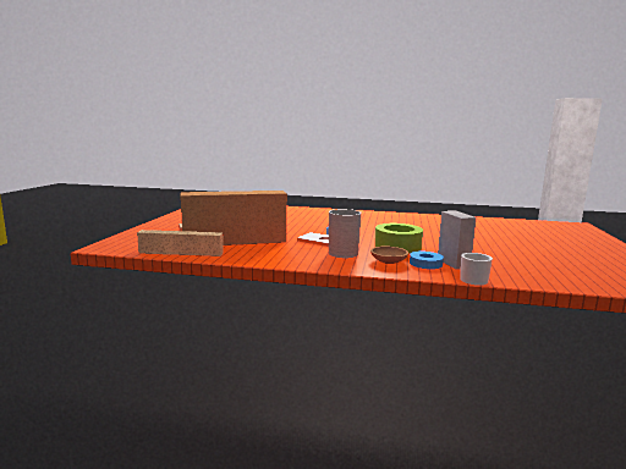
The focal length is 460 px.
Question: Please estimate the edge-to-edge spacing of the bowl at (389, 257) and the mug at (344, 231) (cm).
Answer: 3.6 centimeters

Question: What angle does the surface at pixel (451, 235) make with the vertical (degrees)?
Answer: 0 deg

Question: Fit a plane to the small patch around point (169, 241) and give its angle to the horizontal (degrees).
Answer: 90 deg

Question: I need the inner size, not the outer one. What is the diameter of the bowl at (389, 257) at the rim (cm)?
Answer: 7.5 centimeters

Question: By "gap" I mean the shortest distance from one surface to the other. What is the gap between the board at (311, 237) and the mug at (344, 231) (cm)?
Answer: 3.1 centimeters

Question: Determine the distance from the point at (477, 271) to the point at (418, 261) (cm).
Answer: 13.5 centimeters

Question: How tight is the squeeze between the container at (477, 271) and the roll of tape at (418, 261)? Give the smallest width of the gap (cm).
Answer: 6.1 centimeters

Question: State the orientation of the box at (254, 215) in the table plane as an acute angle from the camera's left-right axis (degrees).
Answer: 15 deg

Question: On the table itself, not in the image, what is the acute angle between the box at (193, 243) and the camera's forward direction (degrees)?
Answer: 87 deg

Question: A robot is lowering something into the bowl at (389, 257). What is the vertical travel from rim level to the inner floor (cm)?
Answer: 1.8 centimeters

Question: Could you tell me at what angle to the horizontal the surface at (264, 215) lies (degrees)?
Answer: 90 deg

